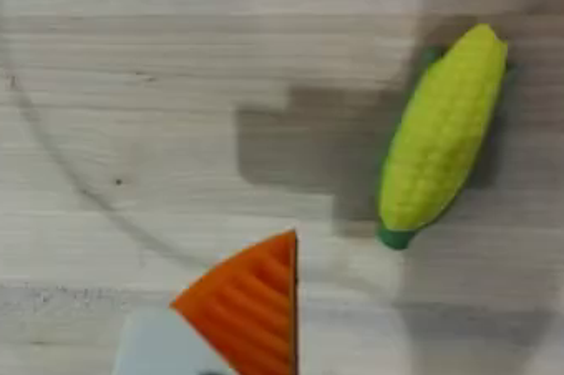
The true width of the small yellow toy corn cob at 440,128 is 30 mm.
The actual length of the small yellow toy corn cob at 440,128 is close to 92 mm.
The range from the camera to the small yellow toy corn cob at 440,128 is 209 mm.
